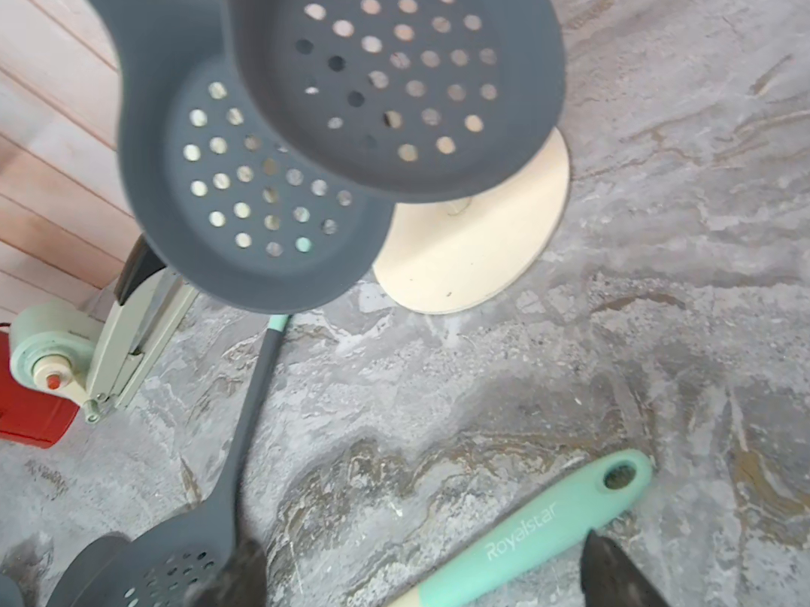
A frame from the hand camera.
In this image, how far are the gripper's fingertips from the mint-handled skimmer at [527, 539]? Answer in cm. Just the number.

12.1

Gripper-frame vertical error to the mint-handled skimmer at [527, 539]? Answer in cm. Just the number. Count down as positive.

8.7

